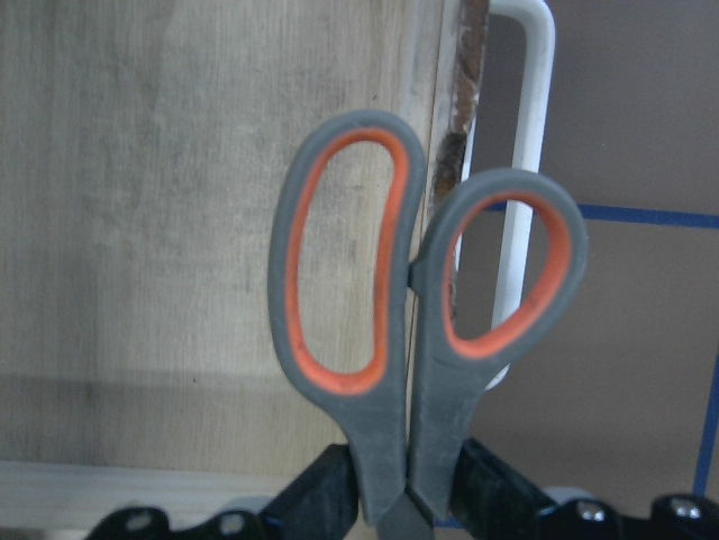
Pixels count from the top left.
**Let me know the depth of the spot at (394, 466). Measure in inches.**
5.5 in.

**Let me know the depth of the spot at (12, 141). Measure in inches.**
9.3 in.

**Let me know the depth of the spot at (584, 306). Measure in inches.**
14.7 in.

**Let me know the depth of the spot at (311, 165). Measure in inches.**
5.2 in.

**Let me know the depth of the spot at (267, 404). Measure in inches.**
10.3 in.

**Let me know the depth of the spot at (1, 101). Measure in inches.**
9.2 in.

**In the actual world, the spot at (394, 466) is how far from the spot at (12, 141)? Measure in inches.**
8.8 in.

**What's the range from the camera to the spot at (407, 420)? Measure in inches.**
5.7 in.

